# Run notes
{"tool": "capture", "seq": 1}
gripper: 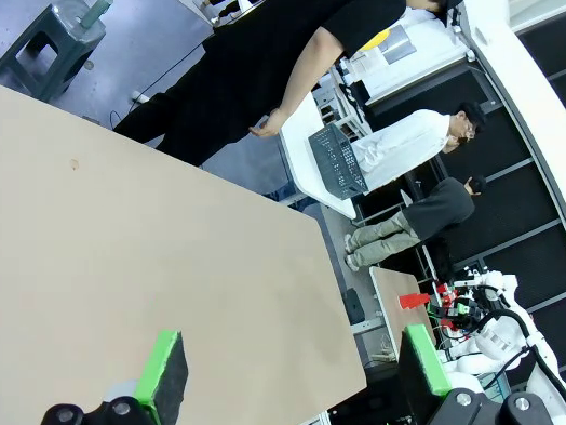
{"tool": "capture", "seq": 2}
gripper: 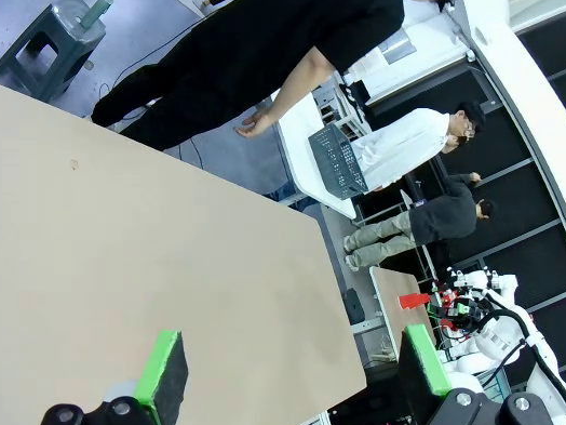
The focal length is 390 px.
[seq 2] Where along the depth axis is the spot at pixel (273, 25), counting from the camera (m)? 1.03 m
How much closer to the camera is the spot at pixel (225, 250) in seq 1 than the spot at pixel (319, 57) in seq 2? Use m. 0.23 m
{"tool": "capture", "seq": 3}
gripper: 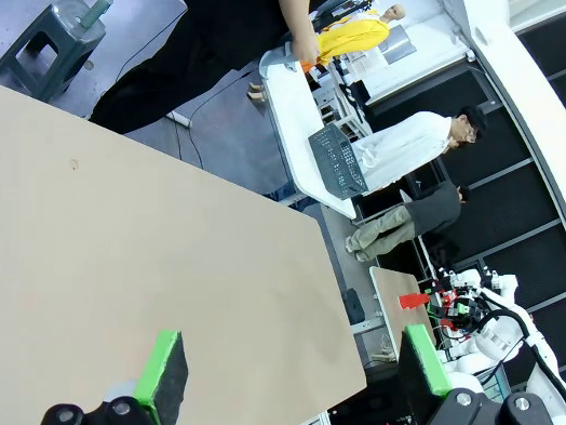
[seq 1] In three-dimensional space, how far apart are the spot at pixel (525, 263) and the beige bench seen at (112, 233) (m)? 3.84 m
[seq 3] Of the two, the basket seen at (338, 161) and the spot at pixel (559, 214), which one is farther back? the spot at pixel (559, 214)
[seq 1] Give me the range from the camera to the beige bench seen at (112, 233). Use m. 0.57 m
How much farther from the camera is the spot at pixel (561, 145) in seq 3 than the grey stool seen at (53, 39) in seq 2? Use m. 1.95 m
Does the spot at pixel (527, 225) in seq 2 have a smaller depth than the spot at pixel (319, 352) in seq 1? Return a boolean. false
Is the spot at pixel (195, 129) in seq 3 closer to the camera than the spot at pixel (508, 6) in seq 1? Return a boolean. true
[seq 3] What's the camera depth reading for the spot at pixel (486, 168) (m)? 3.66 m
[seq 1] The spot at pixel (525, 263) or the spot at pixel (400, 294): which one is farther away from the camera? the spot at pixel (525, 263)
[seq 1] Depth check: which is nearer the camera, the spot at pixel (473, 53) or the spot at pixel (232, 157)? the spot at pixel (232, 157)
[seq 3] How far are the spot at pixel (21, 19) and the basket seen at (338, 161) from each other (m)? 1.72 m
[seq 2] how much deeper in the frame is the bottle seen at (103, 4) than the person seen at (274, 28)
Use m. 0.25 m
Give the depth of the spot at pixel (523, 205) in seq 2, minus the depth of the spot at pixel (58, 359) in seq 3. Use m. 3.01 m
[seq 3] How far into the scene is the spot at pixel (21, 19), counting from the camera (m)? 1.47 m
